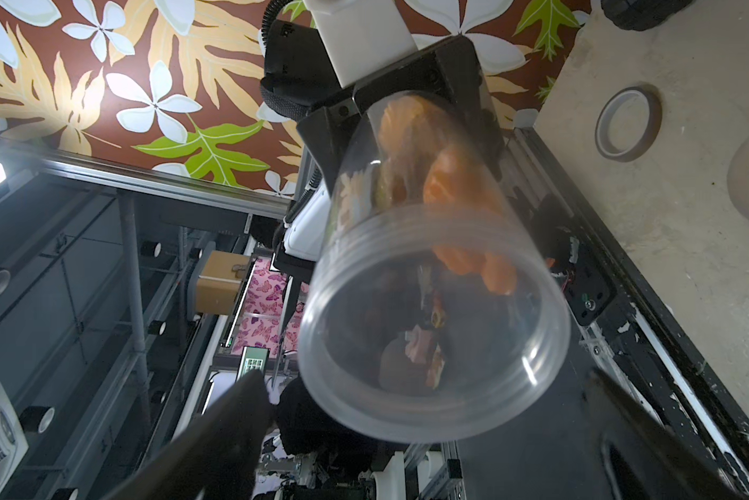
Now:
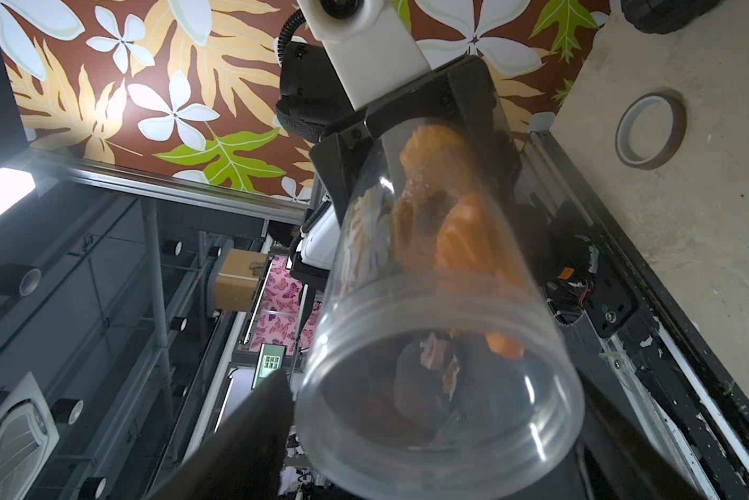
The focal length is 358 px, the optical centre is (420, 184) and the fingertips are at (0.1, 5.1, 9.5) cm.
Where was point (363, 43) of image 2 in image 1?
[353, 17]
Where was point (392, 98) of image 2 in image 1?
[380, 74]
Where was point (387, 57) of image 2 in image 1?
[376, 34]
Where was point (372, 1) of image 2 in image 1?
out of view
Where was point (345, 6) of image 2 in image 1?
out of view
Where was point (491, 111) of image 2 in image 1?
[478, 88]
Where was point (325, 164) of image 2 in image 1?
[313, 135]
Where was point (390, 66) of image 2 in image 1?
[378, 44]
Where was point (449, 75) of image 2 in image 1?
[437, 52]
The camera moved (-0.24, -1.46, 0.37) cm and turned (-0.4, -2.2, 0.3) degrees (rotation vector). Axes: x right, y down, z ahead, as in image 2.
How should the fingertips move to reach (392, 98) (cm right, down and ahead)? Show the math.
Same point in image 1: (380, 74)
Lens distortion: small
Corrected for the turn = (380, 74) rotated by (0.4, 2.2, -0.3) degrees = (393, 72)
Shift in y = 72 - 98 = -26 px
Pixels from centre = 72 - 184 = -112 px
Depth = (focal length · move down - pixels from centre · move ahead) / shift = (358 · (-1.46) - (-112) · 0.37) / (-26) = (-522.68 - (-41.44)) / (-26) = -481.24 / (-26) = 18.5 cm
Right of the camera ≈ -1.5 cm
Down from the camera ≈ -4.2 cm
From the fingertips = (right, down, depth) - fingertips = (-1.5, -4.2, 18.5) - (0.1, 5.1, 9.5) = (-1.6, -9.3, 9.0) cm
Between the fingers? no
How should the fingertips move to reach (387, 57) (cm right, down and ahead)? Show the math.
Same point in image 1: (376, 34)
Lens distortion: small, but non-square pixels can throw off triangulation
Estimated depth ≈ 18.8 cm
Right of the camera ≈ -1.8 cm
Down from the camera ≈ -6.2 cm
From the fingertips = (right, down, depth) - fingertips = (-1.8, -6.2, 18.8) - (0.1, 5.1, 9.5) = (-1.9, -11.3, 9.3) cm
Between the fingers? no
